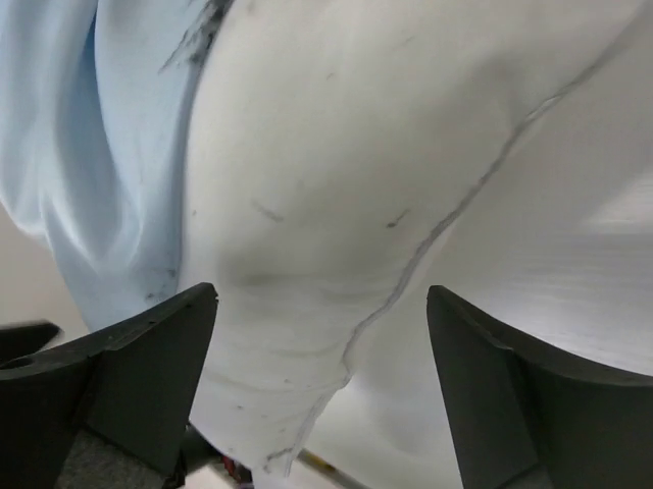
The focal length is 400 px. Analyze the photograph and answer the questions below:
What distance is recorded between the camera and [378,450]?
1.168ft

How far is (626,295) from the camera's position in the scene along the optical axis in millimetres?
201

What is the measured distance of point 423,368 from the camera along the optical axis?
30.4 centimetres

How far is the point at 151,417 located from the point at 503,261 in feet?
0.69

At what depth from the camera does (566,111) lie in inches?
8.15

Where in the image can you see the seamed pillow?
(338, 183)

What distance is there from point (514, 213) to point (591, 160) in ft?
0.16

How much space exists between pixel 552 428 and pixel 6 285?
2.825 feet

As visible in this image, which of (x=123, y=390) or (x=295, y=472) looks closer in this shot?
(x=123, y=390)

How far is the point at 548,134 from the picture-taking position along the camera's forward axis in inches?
8.47

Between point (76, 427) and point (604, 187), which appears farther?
point (604, 187)

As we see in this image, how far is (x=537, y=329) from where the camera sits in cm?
23.7

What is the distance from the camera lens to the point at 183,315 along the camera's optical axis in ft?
0.39

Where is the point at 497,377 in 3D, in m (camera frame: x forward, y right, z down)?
(0.085, 0.035, 0.029)

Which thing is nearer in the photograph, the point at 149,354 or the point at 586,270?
the point at 149,354

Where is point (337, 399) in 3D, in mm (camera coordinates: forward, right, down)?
(388, 1, 154)

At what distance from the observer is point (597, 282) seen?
209 mm

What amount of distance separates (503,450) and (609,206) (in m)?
0.17
